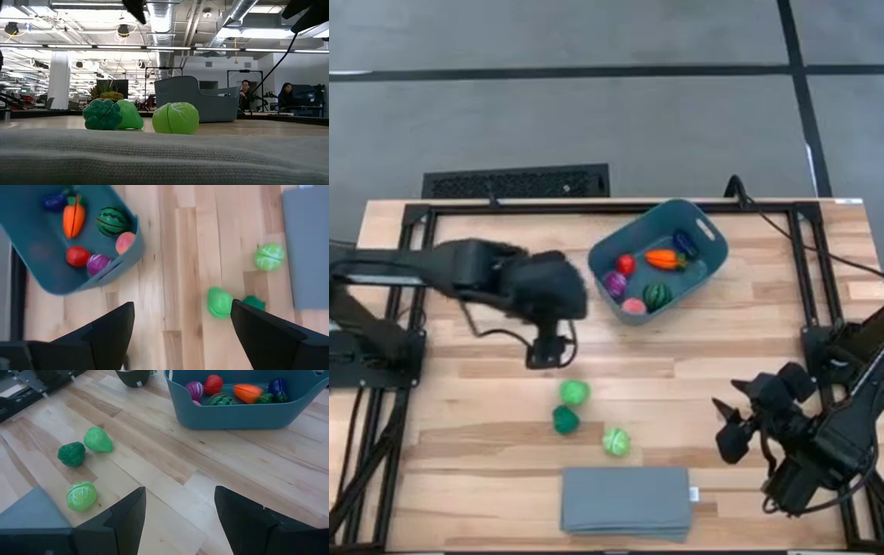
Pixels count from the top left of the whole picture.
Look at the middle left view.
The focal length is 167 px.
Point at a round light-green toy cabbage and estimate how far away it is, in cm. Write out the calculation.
Pixel: (268, 257)
Endpoints: (269, 244), (269, 270)
Size in pixels = 270 - 244 = 26 px
Actual size ≈ 5.0 cm
Distance = focal length · actual size / size in pixels = 167 · 5.0 / 26 = 32.1 cm
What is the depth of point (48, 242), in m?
0.34
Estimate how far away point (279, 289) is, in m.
0.33
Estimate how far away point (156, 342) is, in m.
0.35
